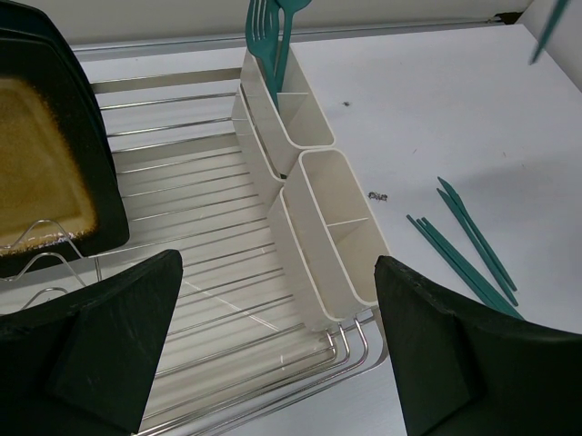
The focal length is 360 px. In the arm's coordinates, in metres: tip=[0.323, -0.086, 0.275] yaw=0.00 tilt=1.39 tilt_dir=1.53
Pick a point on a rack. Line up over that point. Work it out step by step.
Rack: at (241, 359)
Where the gripper would land: (236, 351)
Error right in the picture ≈ 0.006 m
Error up in the picture ≈ -0.007 m
Picture right, in the arm's axes = (cos(yaw), sin(yaw)) = (cos(0.00), sin(0.00)) = (1.000, 0.000)
Picture up, in the arm's axes = (-sin(yaw), cos(yaw)) = (0.000, 1.000)
Move = error right × picture right + error up × picture up = 0.006 × (1.000, 0.000) + (-0.007) × (0.000, 1.000) = (0.006, -0.007) m
New position = tip + move = (0.323, -0.086) + (0.006, -0.007) = (0.329, -0.093) m
Distance to move = √(0.006² + (-0.007)²) = 0.009 m
Already lined up (within 0.02 m)? 0.009 < 0.02, so yes
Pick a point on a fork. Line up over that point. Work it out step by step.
Fork: at (261, 31)
Where the gripper would land: (236, 351)
Error right in the picture ≈ -0.011 m, ignoring height (the point only appears right of the landing spot because of the viewpoint)
Error up in the picture ≈ 0.203 m
Picture right, in the arm's axes = (cos(yaw), sin(yaw)) = (cos(0.00), sin(0.00)) = (1.000, 0.000)
Picture up, in the arm's axes = (-sin(yaw), cos(yaw)) = (0.000, 1.000)
Move = error right × picture right + error up × picture up = -0.011 × (1.000, 0.000) + 0.203 × (0.000, 1.000) = (-0.011, 0.203) m
New position = tip + move = (0.323, -0.086) + (-0.011, 0.203) = (0.312, 0.117) m
Distance to move = √((-0.011)² + 0.203²) = 0.203 m
Already lined up (within 0.02 m)? 0.203 ≥ 0.02, so no
